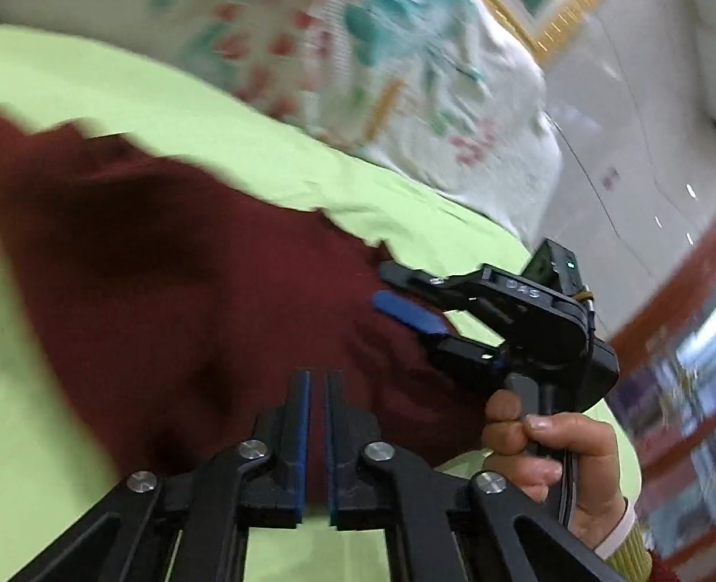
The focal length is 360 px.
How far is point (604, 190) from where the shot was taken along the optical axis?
1284mm

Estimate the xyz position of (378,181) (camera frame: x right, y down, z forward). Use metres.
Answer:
(0.035, -0.174, 0.559)

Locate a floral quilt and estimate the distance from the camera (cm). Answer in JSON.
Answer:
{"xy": [325, 28], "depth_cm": 39.6}

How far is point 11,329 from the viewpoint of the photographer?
12.6 cm

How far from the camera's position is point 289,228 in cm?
32.9

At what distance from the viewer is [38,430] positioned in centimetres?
11.7

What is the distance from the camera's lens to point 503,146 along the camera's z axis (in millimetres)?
725

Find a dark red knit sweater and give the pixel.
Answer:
(162, 267)

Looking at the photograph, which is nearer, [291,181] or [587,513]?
[587,513]

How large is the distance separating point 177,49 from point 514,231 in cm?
87.9

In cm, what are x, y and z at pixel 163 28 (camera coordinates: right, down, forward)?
(-23.1, -33.2, 31.5)

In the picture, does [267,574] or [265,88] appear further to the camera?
[265,88]

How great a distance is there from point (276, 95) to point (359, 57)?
13.7 cm

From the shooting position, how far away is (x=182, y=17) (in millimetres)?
314

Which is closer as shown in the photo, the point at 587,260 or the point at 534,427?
the point at 534,427

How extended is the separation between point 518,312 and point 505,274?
2.4 centimetres

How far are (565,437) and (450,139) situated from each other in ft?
2.00

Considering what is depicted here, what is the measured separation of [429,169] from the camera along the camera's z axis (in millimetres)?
669

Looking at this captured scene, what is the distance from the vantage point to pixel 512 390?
0.685ft
